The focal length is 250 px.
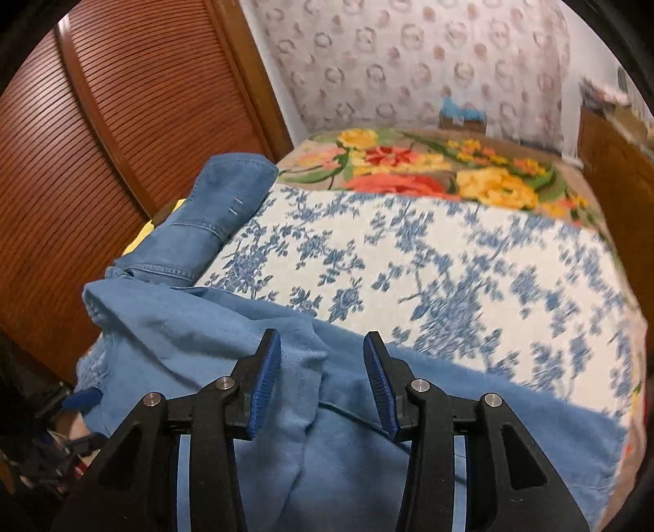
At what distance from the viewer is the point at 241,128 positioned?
1013mm

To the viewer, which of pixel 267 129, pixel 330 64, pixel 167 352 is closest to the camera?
pixel 167 352

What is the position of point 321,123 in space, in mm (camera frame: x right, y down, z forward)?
(19, -1270, 1904)

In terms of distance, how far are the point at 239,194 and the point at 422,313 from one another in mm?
285

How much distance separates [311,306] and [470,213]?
209 millimetres

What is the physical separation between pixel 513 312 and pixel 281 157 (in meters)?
1.395

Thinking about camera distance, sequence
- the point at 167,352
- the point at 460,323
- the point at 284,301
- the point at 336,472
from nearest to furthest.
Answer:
the point at 336,472, the point at 167,352, the point at 460,323, the point at 284,301

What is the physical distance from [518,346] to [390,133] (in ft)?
4.067

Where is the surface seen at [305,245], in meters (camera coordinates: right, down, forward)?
(-0.017, -0.030, 0.288)

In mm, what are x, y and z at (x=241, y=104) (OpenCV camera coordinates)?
(-373, -795, 968)

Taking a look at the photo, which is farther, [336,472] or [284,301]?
[284,301]

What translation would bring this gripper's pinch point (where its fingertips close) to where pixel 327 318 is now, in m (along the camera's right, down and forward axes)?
(0.005, 0.004, 0.089)

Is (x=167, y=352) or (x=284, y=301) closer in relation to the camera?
(x=167, y=352)

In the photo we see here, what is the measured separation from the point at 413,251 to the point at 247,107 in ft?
3.854

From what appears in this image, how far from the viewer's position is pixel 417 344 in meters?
0.180

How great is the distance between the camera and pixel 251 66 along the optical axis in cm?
143.1

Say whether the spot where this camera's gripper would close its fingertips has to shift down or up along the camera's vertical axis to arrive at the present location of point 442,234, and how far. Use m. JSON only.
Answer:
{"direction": "up", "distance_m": 0.075}

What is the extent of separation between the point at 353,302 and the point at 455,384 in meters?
0.115

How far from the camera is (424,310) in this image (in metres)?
0.196

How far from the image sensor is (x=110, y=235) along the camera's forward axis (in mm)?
631

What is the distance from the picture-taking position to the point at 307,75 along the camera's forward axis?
5.148ft

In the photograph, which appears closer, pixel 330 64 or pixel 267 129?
pixel 267 129

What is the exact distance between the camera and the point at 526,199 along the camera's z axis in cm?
60.0

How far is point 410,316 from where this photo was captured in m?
0.197

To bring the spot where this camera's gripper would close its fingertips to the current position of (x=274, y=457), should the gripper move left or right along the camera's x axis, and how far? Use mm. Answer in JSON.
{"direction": "left", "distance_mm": 28}

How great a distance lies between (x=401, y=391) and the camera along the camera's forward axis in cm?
7.4

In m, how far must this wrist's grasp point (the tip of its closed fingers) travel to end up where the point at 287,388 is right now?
0.040
